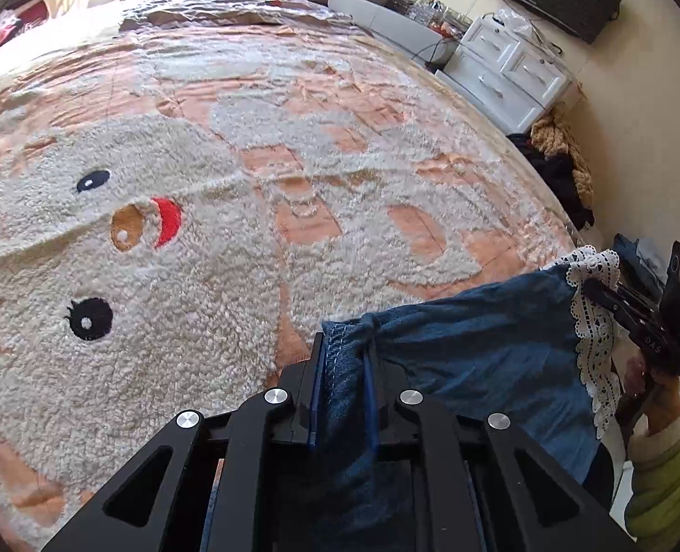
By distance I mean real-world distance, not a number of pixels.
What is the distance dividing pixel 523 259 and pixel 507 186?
148mm

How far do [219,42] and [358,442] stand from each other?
22.13 inches

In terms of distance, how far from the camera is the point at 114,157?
0.16 m

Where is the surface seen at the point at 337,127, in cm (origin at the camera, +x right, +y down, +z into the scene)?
(-0.3, -15.6, 27.1)

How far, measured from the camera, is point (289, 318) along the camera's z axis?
15.0cm

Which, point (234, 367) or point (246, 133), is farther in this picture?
point (246, 133)

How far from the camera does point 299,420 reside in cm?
7.1

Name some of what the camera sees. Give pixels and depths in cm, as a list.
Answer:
- blue pants (482, 349): 16.0 cm

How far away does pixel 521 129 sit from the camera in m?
0.94

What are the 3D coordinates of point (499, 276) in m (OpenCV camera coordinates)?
(0.150, 0.001, 0.239)

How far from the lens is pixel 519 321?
17.8 cm

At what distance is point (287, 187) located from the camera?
199 millimetres

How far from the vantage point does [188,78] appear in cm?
24.4

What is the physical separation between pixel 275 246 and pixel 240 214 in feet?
0.11

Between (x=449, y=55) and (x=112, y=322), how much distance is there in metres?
1.61

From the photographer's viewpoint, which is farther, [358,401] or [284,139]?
[284,139]

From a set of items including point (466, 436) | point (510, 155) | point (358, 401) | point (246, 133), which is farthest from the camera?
point (510, 155)

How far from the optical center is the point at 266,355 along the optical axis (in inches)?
5.34
